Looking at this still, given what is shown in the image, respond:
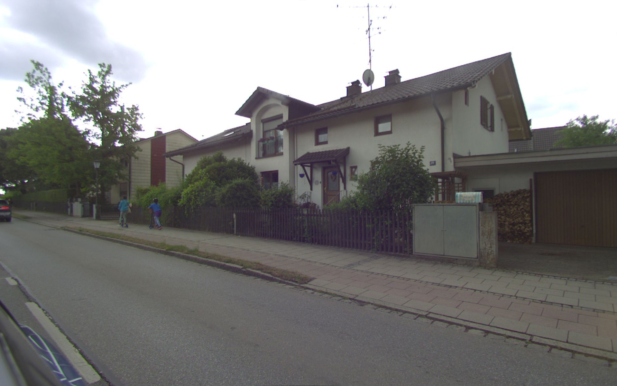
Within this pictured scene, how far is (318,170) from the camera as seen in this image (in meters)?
14.9

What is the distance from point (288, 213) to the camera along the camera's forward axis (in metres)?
10.0

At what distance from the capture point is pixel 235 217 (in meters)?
11.9

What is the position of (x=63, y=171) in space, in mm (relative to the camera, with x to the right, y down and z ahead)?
(-19348, -1662, 25068)

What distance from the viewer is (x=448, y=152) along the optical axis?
11099mm

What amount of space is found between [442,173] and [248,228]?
6574 millimetres

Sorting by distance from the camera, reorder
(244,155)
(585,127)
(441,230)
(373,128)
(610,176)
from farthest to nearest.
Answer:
(585,127)
(244,155)
(373,128)
(610,176)
(441,230)

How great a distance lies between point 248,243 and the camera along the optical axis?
10.00m

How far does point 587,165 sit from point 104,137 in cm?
3324

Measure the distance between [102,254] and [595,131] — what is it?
95.7ft

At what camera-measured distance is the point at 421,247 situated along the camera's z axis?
723 cm

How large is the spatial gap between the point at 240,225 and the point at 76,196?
24376mm

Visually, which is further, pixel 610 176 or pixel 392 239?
pixel 610 176

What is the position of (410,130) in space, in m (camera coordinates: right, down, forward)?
(3.81, -2.28, 12.02)

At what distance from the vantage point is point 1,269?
6.84 meters

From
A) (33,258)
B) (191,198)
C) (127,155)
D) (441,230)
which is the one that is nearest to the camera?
(441,230)

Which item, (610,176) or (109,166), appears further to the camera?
(109,166)

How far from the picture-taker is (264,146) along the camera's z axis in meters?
17.7

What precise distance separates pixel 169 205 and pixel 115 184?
17889mm

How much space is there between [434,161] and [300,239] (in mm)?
5545

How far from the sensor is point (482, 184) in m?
11.5

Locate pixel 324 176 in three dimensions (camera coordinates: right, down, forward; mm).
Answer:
(725, -740, 14902)

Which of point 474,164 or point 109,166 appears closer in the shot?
point 474,164
